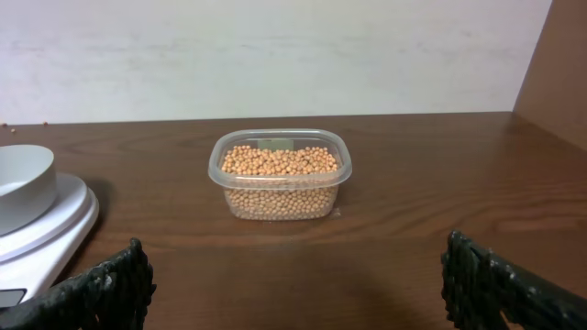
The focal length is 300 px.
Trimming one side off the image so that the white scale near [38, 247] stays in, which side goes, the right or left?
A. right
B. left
A
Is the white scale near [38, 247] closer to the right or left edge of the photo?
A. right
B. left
B
